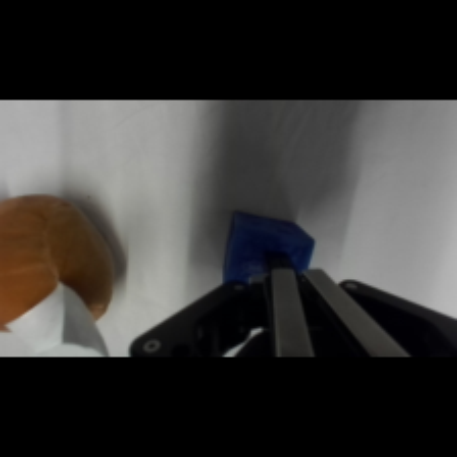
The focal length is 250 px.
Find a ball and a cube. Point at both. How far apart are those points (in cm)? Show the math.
Ball: pixel (52, 249), depth ≈ 15.2 cm
Cube: pixel (264, 243), depth ≈ 16.2 cm
Gap in the image plane ≈ 13.2 cm
Depth gap = 16.2 - 15.2 = 1.0 cm
Straight-line distance = √(gap in the image plane² + depth gap²) = √(13.2² + 1.0²) = 13.2 cm
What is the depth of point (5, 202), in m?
0.158
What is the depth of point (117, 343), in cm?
23.5
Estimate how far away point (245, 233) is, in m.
0.162
